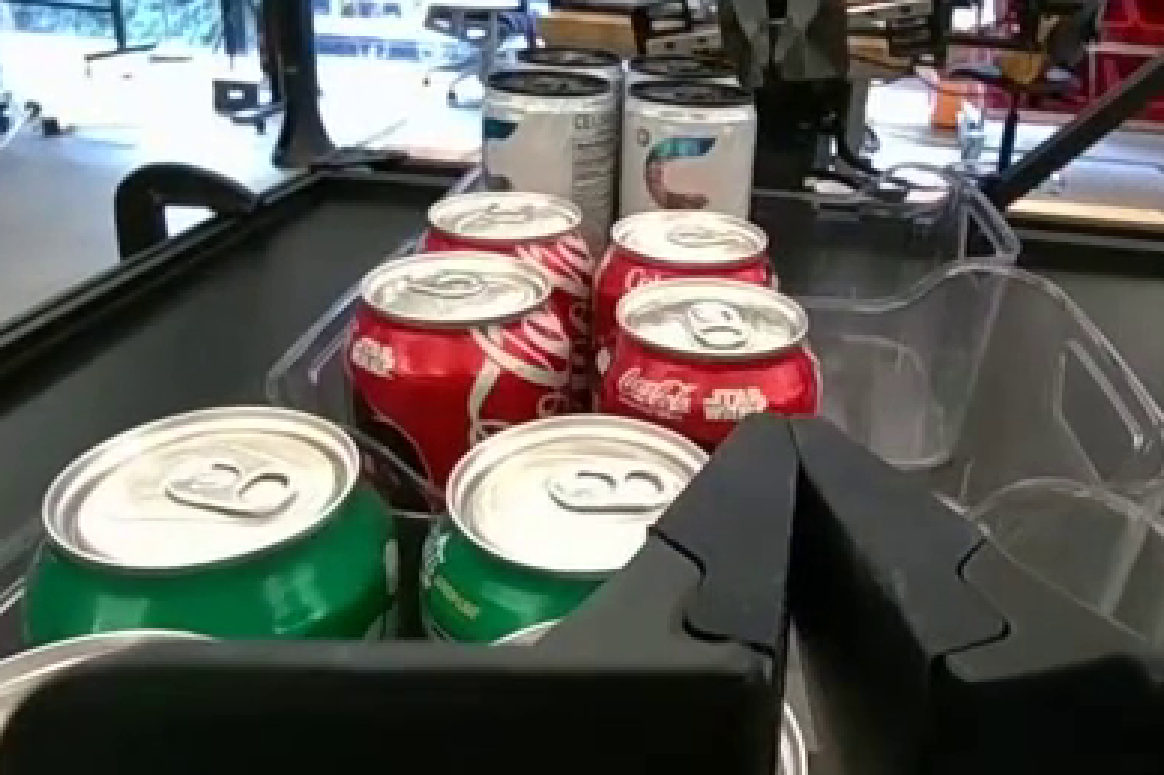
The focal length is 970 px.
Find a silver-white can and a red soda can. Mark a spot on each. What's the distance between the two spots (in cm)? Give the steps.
Silver-white can: at (686, 154), depth ≈ 42.0 cm
Red soda can: at (713, 363), depth ≈ 26.9 cm
Offset in the image plane ≈ 8.1 cm
Depth offset = 42.0 - 26.9 = 15.1 cm
Total distance = √(offset in the image plane² + depth offset²) = √(8.1² + 15.1²) = 17.1 cm
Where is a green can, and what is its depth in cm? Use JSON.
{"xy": [216, 522], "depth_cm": 16.9}
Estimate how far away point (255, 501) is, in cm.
17.6
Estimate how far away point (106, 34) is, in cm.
383.5
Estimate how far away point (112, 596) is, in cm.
15.7
